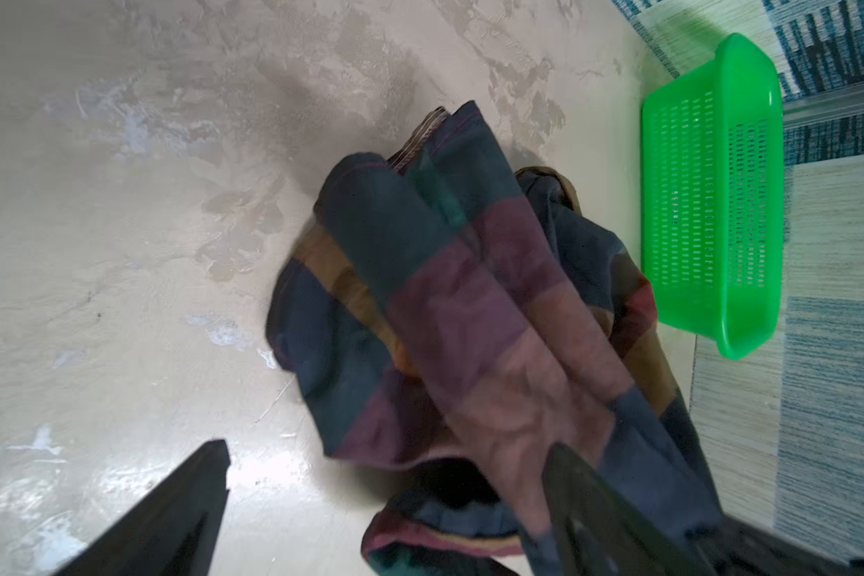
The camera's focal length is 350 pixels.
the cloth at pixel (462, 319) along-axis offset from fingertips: 6.4 cm.
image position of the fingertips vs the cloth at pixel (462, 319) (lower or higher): Lower.
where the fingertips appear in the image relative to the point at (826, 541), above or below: Above.
